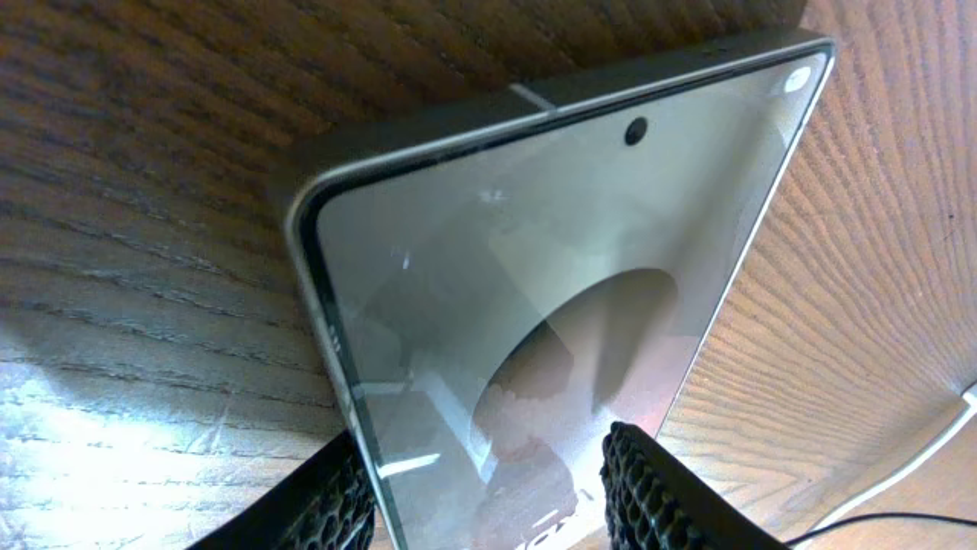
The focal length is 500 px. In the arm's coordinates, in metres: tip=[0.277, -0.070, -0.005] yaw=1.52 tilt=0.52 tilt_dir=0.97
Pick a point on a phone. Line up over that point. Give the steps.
Phone: at (521, 226)
Going straight down, the gripper lands at: (481, 439)
Offset right in the picture ~ 0.006 m
Offset up in the picture ~ 0.048 m
Picture right, in the arm's axes = (cos(yaw), sin(yaw)) = (cos(1.52), sin(1.52)) = (0.051, 0.999)
Picture up, in the arm's axes = (-sin(yaw), cos(yaw)) = (-0.999, 0.051)
Move = offset right * picture right + offset up * picture up = 0.006 * (0.051, 0.999) + 0.048 * (-0.999, 0.051) = (-0.048, 0.008) m
Goal = tip + move = (0.277, -0.070) + (-0.048, 0.008) = (0.229, -0.062) m
Length of the move = sqrt((-0.048)**2 + 0.008**2) = 0.049 m
Already lined up (within 0.02 m)? 0.049 >= 0.02, so no
